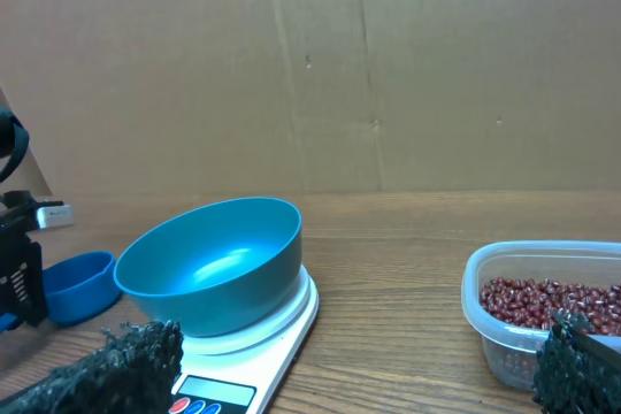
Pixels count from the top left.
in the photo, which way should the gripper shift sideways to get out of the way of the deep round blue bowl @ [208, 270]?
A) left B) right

B)

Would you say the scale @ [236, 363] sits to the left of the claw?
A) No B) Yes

B)

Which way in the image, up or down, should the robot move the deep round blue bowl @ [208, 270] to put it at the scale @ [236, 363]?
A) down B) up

A)

